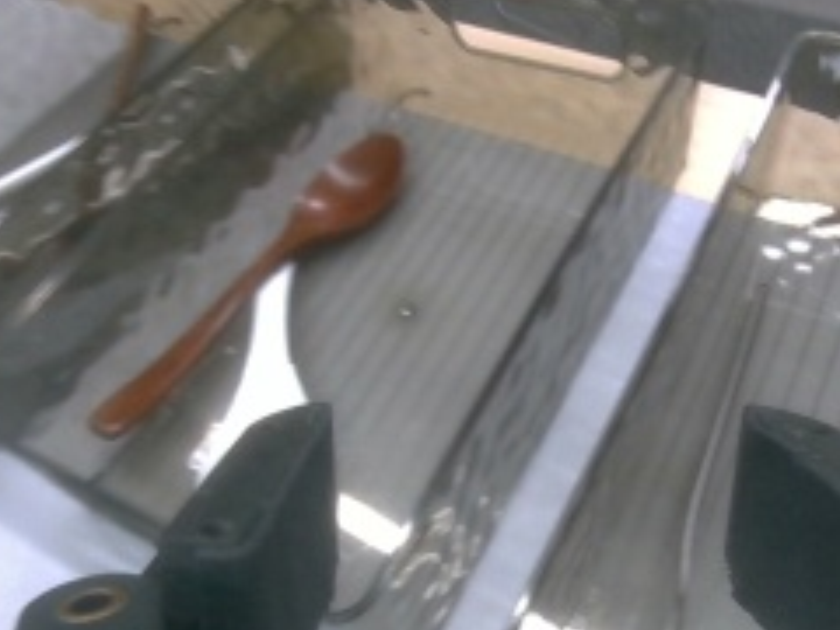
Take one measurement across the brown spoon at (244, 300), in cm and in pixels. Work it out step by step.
True size ≈ 17.5 cm
Edges: (109, 436), (401, 144)
Size in pixels = sqrt((401 - 109)^2 + (436 - 144)^2) = 413 px
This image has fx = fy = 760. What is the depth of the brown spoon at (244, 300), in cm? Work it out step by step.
Distance = focal length * true size / size in pixels = 760 * 17.5 / 413 = 32.2 cm
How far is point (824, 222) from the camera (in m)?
0.31
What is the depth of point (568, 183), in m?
0.34
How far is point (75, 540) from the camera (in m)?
0.28
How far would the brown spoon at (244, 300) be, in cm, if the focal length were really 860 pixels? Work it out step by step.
Distance = focal length * true size / size in pixels = 860 * 17.5 / 413 = 36.4 cm
